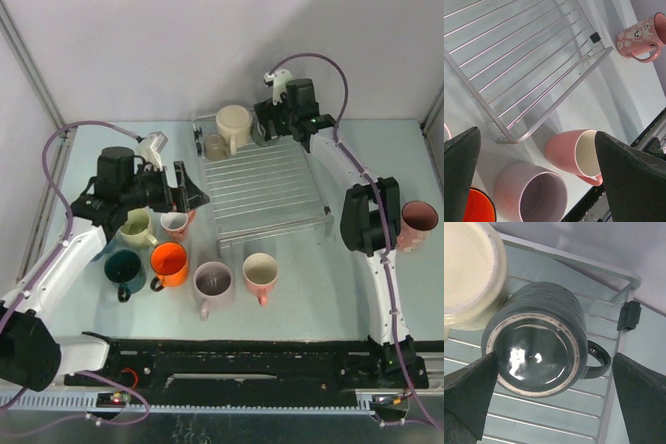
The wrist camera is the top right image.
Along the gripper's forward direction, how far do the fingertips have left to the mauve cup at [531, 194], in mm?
37 mm.

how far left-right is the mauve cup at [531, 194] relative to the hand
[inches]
0.5 in left.

